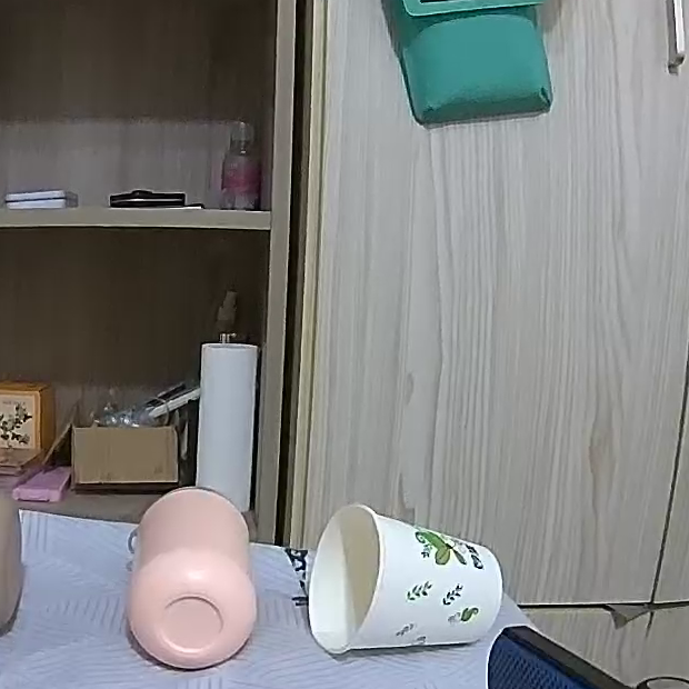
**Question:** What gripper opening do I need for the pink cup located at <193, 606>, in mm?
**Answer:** 54

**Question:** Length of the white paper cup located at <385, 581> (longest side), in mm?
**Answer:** 99

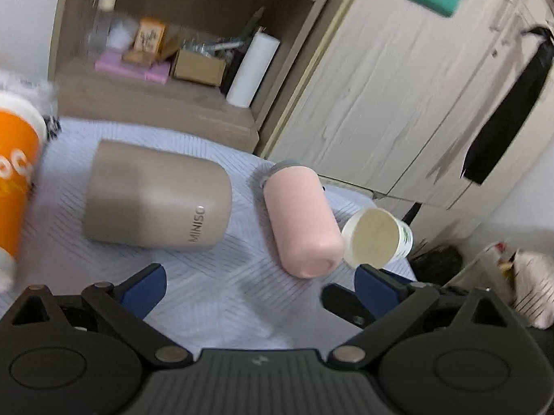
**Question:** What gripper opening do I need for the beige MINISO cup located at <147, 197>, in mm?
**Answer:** 72

